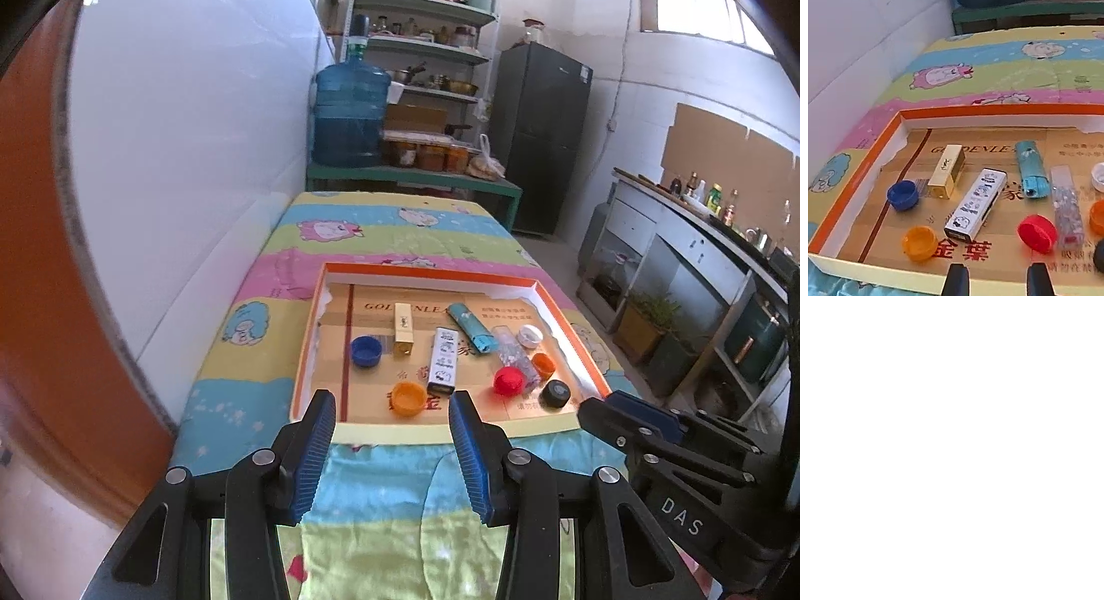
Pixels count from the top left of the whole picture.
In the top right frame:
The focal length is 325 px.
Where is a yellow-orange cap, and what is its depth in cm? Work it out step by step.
Location: (920, 243)
Edges: (907, 257), (934, 230)
Apparent size = √((934 − 907)² + (257 − 230)²) = 38 px
True size ≈ 3.2 cm
Distance = focal length × true size / apparent size = 325 × 3.2 / 38 = 27.4 cm
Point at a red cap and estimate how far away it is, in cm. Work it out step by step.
Location: (1037, 234)
Edges: (1024, 219), (1053, 249)
Apparent size = √((1053 − 1024)² + (249 − 219)²) = 42 px
True size ≈ 3.2 cm
Distance = focal length × true size / apparent size = 325 × 3.2 / 42 = 24.8 cm
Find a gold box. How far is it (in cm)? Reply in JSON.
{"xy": [947, 172], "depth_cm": 30.7}
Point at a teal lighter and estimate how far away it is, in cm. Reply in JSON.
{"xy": [1031, 169], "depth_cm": 30.4}
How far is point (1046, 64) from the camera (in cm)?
53.5
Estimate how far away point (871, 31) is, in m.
0.518
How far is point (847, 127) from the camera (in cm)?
46.4
